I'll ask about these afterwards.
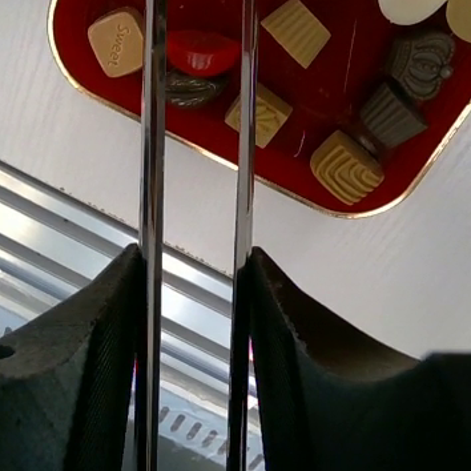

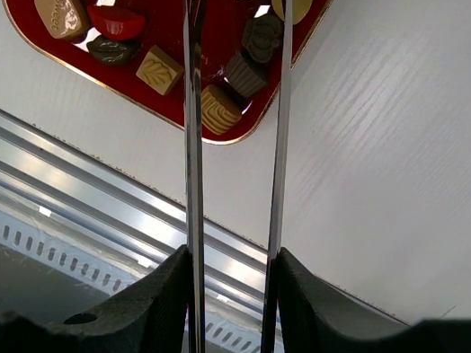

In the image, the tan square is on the left.
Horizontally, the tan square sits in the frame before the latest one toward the left.
